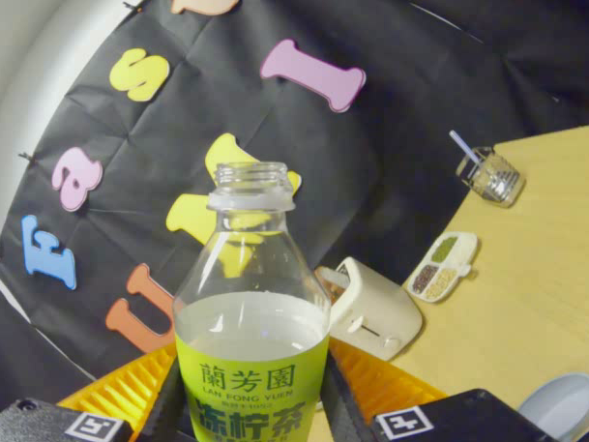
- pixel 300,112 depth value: 77.4 cm
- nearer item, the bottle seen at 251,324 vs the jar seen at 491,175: the bottle
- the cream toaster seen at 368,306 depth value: 45.8 cm
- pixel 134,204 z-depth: 86.0 cm
